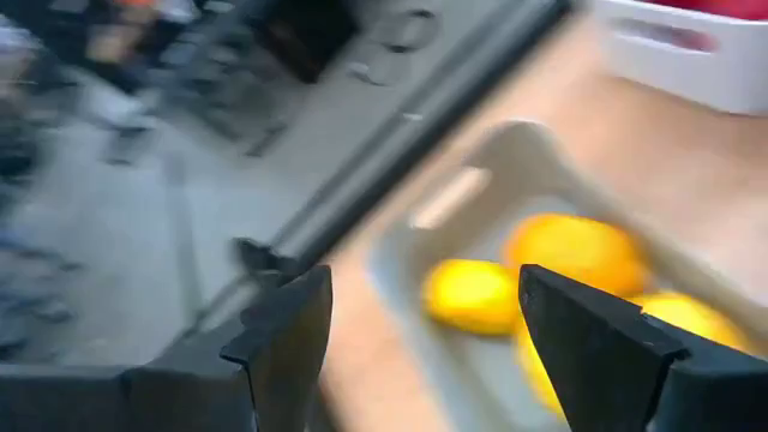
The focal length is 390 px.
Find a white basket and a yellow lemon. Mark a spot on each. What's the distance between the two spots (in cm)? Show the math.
White basket: pixel (715, 76), depth ≈ 23.0 cm
Yellow lemon: pixel (471, 287), depth ≈ 24.9 cm
Difference across the image ≈ 19.2 cm
Depth difference = 24.9 − 23.0 = 1.9 cm
Total distance = √(difference across the image² + depth difference²) = √(19.2² + 1.9²) = 19.3 cm
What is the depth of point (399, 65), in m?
2.05
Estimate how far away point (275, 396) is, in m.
0.07
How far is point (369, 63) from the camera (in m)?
2.23
